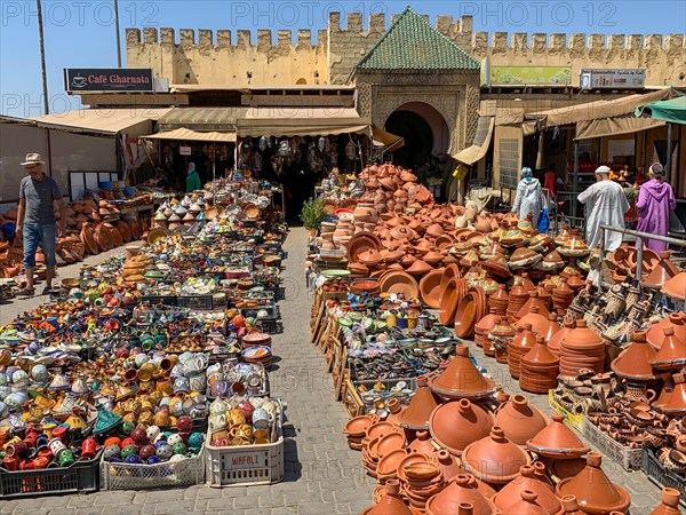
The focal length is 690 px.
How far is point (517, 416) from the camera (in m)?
3.777
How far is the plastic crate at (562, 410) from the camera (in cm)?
487.7
